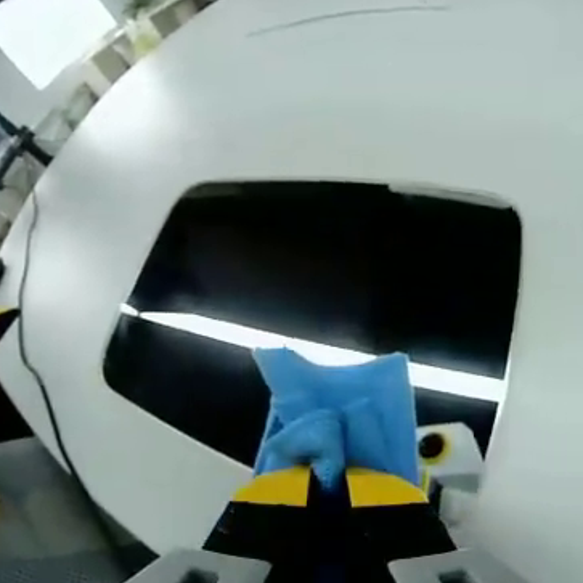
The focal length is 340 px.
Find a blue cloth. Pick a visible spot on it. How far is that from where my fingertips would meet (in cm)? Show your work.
Where the fingertips would meet: at (338, 453), depth ≈ 12.8 cm
Blue cloth: at (334, 419), depth ≈ 10.9 cm
Ahead = object depth − fingertip depth = 10.9 − 12.8 = -1.9 cm
Right of the fingertips ≈ -0.3 cm
Down from the fingertips ≈ -2.1 cm
Straight-line distance = √(ahead² + right² + down²) = √((-1.9)² + (-0.3)² + (-2.1)²) = 2.8 cm
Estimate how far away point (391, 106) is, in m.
0.21
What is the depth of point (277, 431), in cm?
12.0
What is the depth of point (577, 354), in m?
0.12
